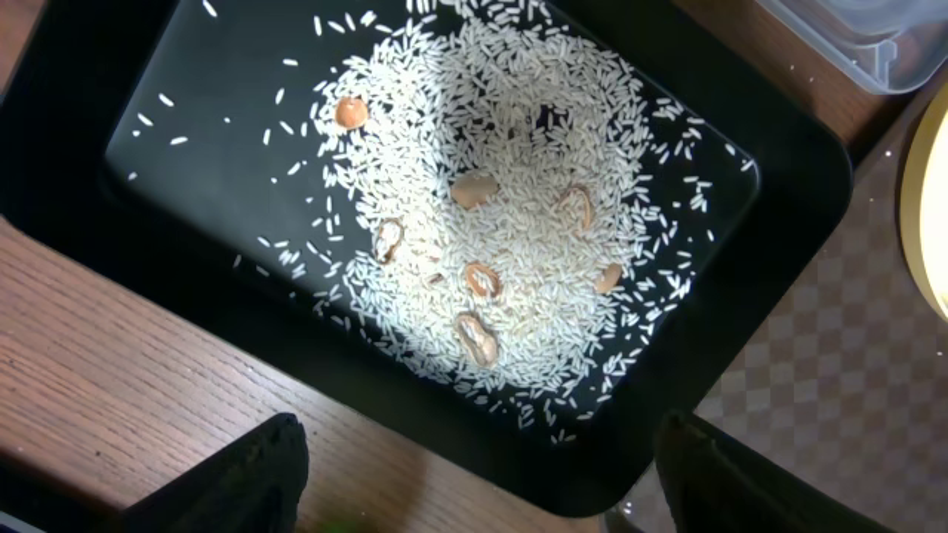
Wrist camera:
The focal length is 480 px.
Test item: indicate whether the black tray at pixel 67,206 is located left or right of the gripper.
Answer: left
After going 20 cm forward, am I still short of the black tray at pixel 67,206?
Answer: Nope
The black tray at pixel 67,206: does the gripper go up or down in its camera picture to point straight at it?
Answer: up
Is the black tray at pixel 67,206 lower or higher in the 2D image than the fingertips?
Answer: Higher
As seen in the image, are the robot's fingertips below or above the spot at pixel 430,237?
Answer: Below
